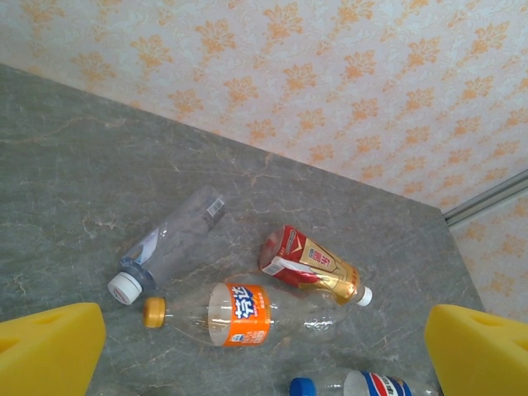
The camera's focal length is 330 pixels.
Report the 3D vector pointing from the gripper's fingertips to the white-capped bottle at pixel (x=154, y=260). Axes: x right, y down, z forward. Units: centimetres.
(-11.7, 3.3, 26.3)
